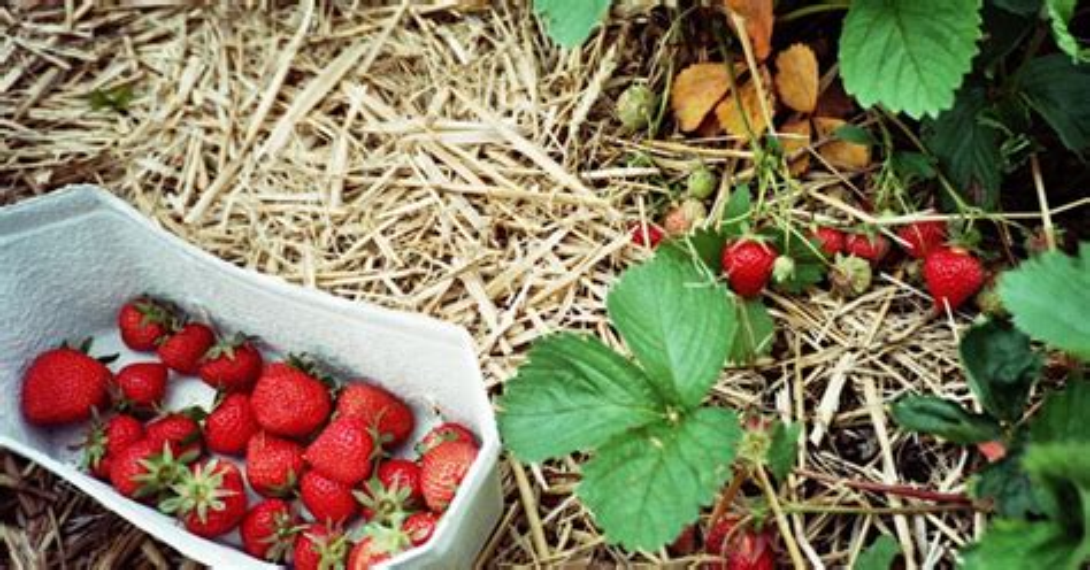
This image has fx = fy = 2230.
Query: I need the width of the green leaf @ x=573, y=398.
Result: 0.058 m
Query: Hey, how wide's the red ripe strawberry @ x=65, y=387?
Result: 0.042 m
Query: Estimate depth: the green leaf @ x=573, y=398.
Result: 1.095 m
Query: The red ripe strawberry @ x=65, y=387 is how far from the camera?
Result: 1.271 m
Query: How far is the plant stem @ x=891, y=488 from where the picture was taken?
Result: 1.138 m
